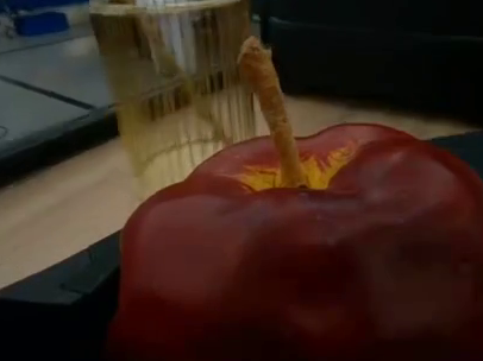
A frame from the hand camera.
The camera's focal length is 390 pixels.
[request] Is the sign of range_to(the apple) minus range_to(the black toaster) positive or negative?
a: negative b: positive
[reply] a: negative
[request] Does the amber cup miss out on being the more distant of it and the apple from the lens?
a: yes b: no
[reply] b: no
[request] A hand sweeping in sideways from the left side of the frame would come level with which one first, the apple or the black toaster?
a: the black toaster b: the apple
[reply] b: the apple
[request] Scanning the image like a line of Arabic text, which would you come to first, the black toaster or the amber cup?
a: the amber cup b: the black toaster
[reply] b: the black toaster
[request] Which of the amber cup or the apple would come nearer the other if slid leftward in the camera's view?
a: the amber cup b: the apple
[reply] b: the apple
